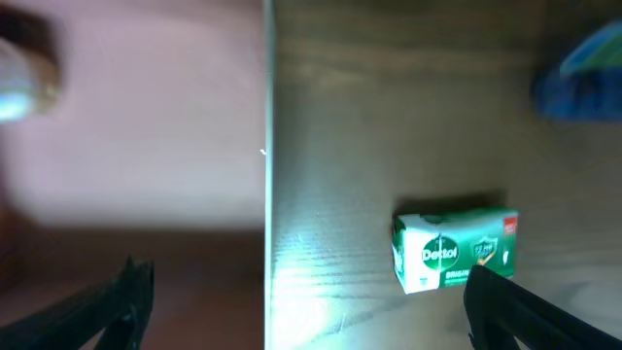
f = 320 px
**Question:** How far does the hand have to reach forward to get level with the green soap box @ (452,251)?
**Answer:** 4.3 in

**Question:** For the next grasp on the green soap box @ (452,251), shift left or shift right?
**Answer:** right

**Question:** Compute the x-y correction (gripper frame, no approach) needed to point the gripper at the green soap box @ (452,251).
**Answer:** 4.0 in right, then 2.9 in down

